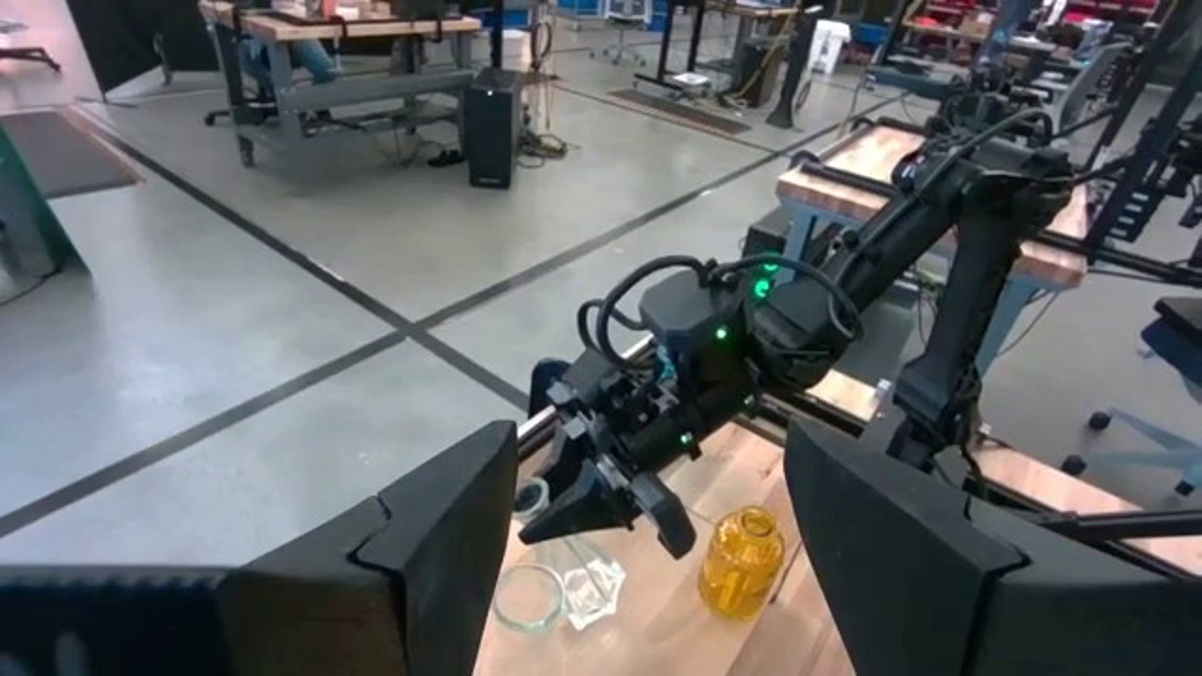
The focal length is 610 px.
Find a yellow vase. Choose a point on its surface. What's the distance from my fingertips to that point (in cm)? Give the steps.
Where the fingertips would meet: at (661, 449), depth ≈ 11.0 cm
Yellow vase: at (744, 556), depth ≈ 49.5 cm
Forward = object depth - fingertip depth = 49.5 - 11.0 = 38.5 cm
Right of the fingertips ≈ 10.4 cm
Down from the fingertips ≈ 15.5 cm
Total distance = √(forward² + right² + down²) = √(38.5² + 10.4² + 15.5²) = 42.8 cm
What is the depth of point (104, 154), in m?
3.456
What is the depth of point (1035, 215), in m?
0.489
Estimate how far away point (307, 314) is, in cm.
242.8
